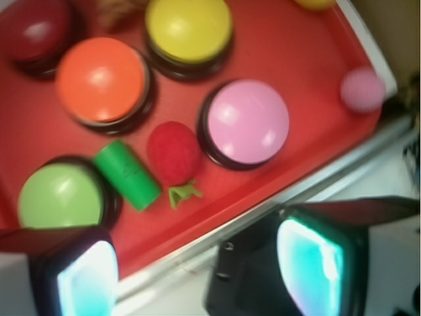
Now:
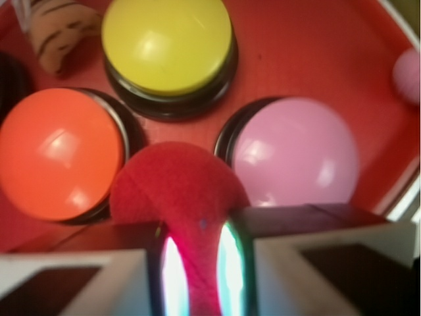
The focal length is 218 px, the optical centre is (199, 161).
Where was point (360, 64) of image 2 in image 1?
[319, 73]
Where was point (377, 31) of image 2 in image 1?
[341, 53]
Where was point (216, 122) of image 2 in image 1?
[207, 87]
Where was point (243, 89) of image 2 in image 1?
[231, 71]
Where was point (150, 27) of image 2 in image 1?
[178, 15]
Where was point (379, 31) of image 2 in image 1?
[343, 53]
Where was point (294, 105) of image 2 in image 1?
[256, 85]
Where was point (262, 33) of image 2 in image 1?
[254, 35]
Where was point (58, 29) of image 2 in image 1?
[122, 1]
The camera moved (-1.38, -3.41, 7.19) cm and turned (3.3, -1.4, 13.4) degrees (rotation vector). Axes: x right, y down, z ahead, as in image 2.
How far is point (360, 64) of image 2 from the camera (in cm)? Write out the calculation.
Same point in image 1: (319, 73)
Lens distortion: too large to triangulate
Depth by eye ≈ 15.8 cm
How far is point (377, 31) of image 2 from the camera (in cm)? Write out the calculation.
Same point in image 1: (341, 53)
Lens distortion: too large to triangulate
Depth by eye ≈ 16.1 cm
